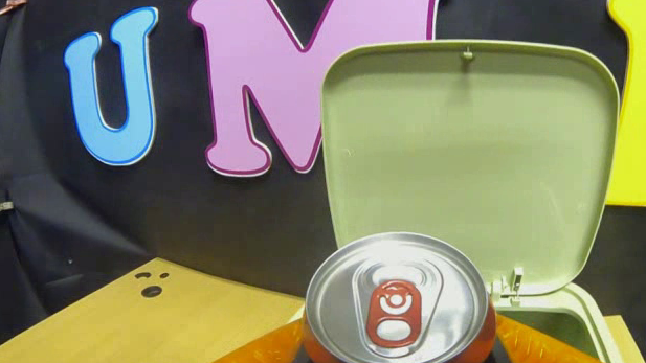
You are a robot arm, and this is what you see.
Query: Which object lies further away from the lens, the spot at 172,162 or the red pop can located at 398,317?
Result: The farther one is the spot at 172,162.
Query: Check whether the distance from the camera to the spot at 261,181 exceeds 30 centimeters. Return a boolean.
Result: true
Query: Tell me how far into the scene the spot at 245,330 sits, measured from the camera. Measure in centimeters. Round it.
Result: Its depth is about 57 centimeters.
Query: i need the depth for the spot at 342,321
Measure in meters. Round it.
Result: About 0.09 meters from the camera.
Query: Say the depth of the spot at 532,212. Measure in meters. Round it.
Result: The depth is 0.18 meters.
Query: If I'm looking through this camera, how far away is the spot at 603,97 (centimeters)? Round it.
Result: The depth is 13 centimeters.
